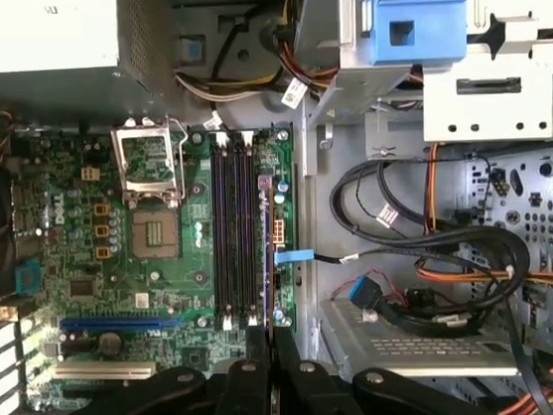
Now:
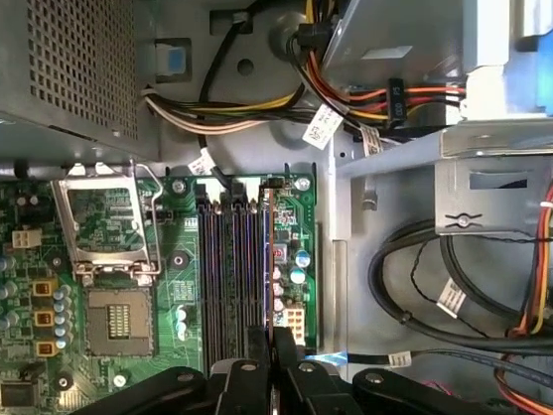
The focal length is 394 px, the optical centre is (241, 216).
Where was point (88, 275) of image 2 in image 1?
[133, 200]
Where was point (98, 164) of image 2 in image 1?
[144, 118]
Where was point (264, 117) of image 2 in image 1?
[256, 89]
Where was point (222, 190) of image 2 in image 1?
[227, 139]
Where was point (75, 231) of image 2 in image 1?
[125, 168]
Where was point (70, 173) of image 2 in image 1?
[125, 125]
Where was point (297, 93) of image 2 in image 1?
[278, 73]
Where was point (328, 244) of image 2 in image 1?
[301, 179]
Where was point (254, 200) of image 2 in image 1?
[249, 144]
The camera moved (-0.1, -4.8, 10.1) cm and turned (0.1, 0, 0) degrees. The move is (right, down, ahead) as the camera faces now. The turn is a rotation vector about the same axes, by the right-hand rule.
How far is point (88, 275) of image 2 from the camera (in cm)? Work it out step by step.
Same point in image 1: (133, 200)
Lens distortion: small
Without the rotation = (133, 200) rotated by (-0.1, 0, 0) degrees = (133, 201)
Disparity in y = 201 − 275 = -74 px
Pixels from centre = 201 − 216 = -15 px
Depth = (focal length × move down − pixels from centre × move ahead) / disparity = (394 × (-4.8) − (-15) × 10.1) / (-74) = (-1891.2 − (-151.5)) / (-74) = -1739.7 / (-74) = 23.5 cm
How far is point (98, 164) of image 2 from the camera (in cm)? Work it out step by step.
Same point in image 1: (144, 118)
Lens distortion: small
Without the rotation = (144, 118) rotated by (-0.1, 0, 0) degrees = (144, 119)
Disparity in x = 144 − 98 = 46 px
Pixels from centre = 144 − 241 = -97 px
Depth = (focal length × move right − pixels from centre × move ahead) / disparity = (394 × (-0.1) − (-97) × 10.1) / 46 = (-39.4 − (-979.7)) / 46 = 940.3 / 46 = 20.4 cm
